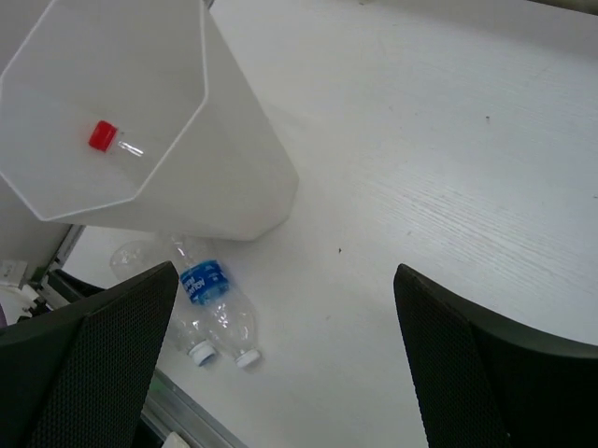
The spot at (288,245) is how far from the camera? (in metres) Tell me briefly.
Looks like 0.516 m.
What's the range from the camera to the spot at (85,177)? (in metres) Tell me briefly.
Looks like 0.366 m.
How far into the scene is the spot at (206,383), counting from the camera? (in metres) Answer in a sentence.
I'd say 0.517 m.
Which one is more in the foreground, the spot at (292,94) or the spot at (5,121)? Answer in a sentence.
Pretty sure it's the spot at (5,121).
